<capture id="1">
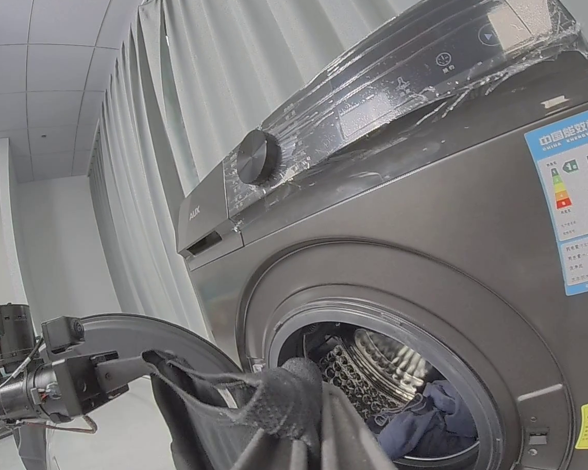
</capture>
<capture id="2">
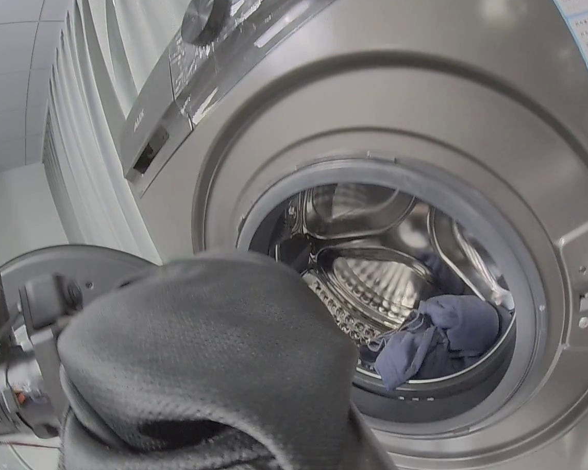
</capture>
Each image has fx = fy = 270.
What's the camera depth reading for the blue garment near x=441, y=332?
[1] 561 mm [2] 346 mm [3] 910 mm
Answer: 2
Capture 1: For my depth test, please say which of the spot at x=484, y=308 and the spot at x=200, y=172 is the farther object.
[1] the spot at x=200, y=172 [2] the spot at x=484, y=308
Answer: 1
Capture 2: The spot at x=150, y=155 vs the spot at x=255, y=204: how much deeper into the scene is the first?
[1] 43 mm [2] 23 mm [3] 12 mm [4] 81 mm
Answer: 4
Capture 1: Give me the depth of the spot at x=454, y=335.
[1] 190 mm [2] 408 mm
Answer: 1
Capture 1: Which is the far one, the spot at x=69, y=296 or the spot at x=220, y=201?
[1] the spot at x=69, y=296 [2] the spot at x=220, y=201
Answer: 1
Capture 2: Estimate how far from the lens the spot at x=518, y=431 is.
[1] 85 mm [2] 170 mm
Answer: 2
